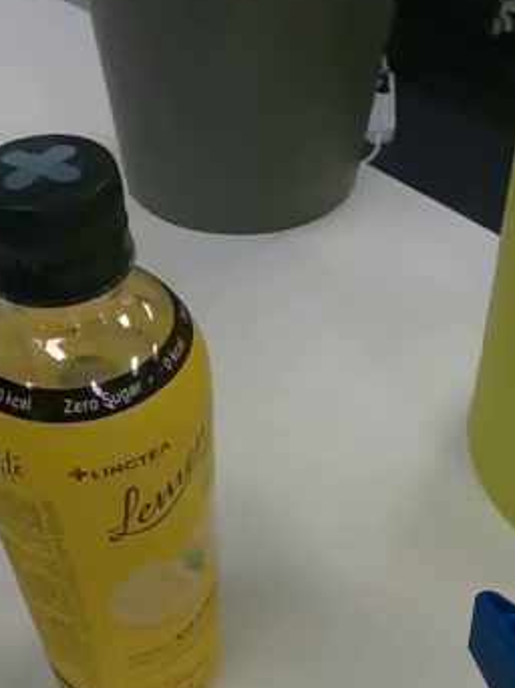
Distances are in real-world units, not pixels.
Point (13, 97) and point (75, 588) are 52.8 cm apart.
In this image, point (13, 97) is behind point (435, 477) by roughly 27.3 cm.
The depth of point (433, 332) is 43.5 cm.
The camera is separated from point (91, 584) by 20.0 cm.
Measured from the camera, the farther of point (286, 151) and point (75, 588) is point (286, 151).
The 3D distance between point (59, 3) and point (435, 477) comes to 63.7 cm.
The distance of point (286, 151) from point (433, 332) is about 13.1 cm.
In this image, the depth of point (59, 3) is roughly 78.0 cm.
